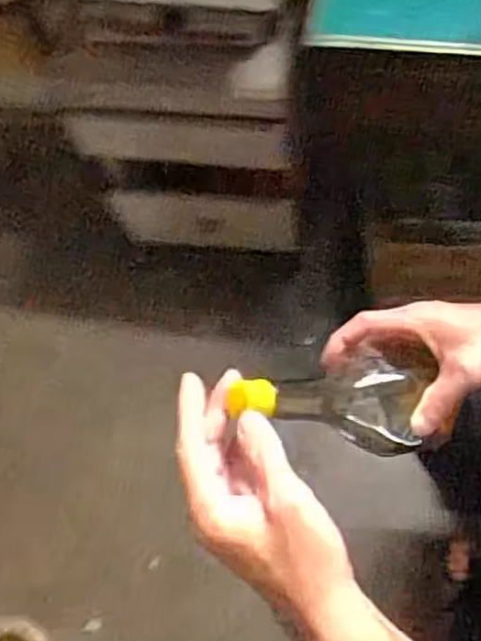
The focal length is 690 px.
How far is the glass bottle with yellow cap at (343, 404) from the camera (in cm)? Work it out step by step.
Opposite edges: (224, 393), (429, 443)
Actual size ≈ 14.8 cm
Size in the image = √((429 − 224)² + (443 − 393)²) = 211 px
Depth = focal length × actual size / size in the image = 690 × 14.8 / 211 = 48.4 cm
